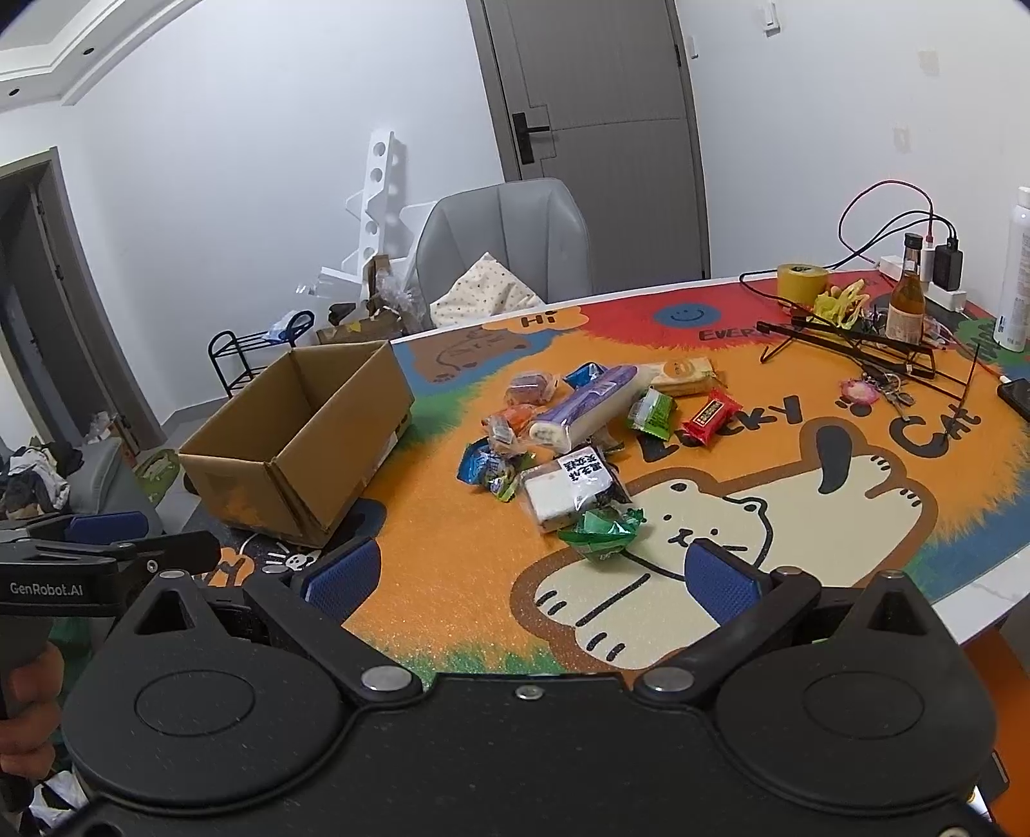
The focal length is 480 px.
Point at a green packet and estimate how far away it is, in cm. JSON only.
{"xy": [601, 532], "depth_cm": 30.1}
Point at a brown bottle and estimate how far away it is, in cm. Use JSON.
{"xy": [907, 302], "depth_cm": 43.9}
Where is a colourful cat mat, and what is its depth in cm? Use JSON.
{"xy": [805, 514], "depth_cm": 31.6}
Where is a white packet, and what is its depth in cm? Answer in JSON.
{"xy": [569, 492], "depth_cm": 35.7}
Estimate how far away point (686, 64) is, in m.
1.584
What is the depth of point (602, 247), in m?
2.095
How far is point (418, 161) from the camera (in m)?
1.845
